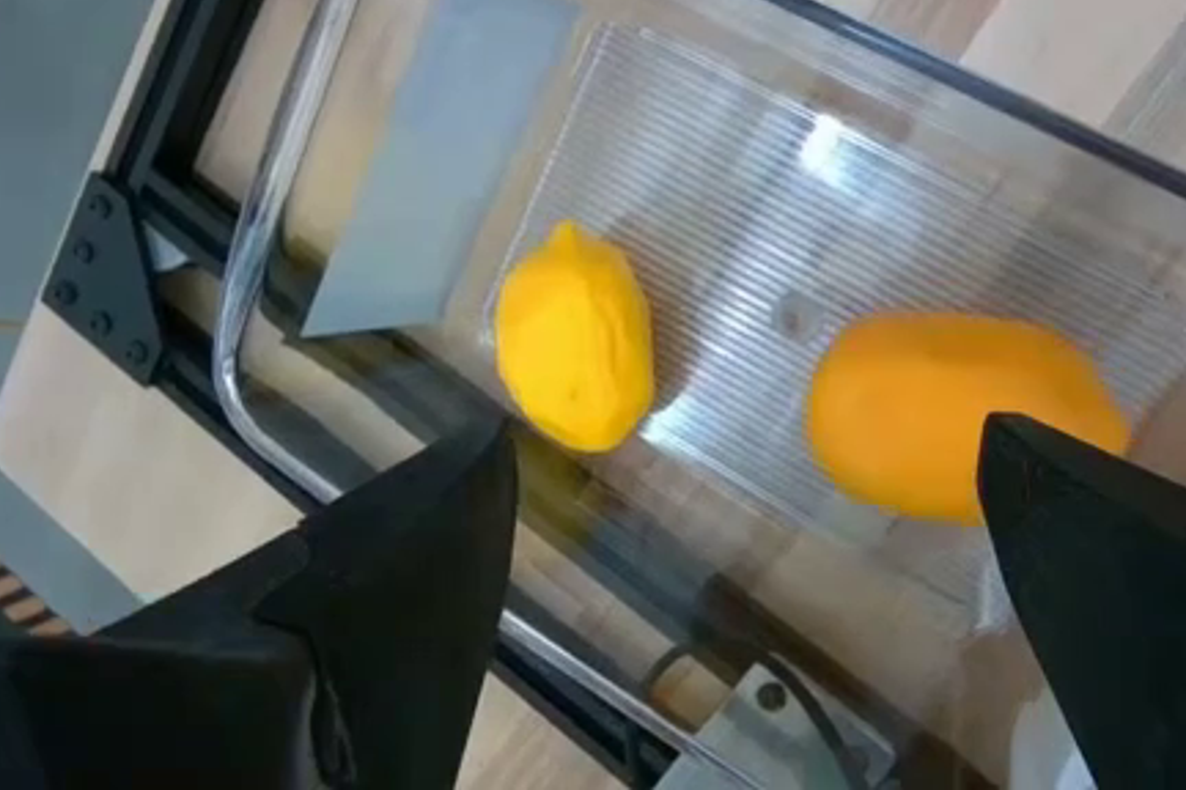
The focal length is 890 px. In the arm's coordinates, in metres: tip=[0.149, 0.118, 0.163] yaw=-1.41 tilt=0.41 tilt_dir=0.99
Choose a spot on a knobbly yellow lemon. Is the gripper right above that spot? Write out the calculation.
Knobbly yellow lemon: pixel (569, 314)
Going straight down, the gripper lands at: (860, 340)
Error right in the image ~ -0.082 m
Error up in the image ~ 0.005 m
Image right, in the arm's axes = (cos(yaw), sin(yaw)) = (cos(-1.41), sin(-1.41)) = (0.160, -0.987)
Image up, in the arm's axes = (-sin(yaw), cos(yaw)) = (0.987, 0.160)
Move = error right * image right + error up * image up = -0.082 * (0.160, -0.987) + 0.005 * (0.987, 0.160) = (-0.008, 0.082) m
Target = tip + move = (0.149, 0.118) + (-0.008, 0.082) = (0.141, 0.200) m
Distance to move = sqrt((-0.008)**2 + 0.082**2) = 0.082 m
Lined up (within 0.02 m)? 0.082 >= 0.02, so no
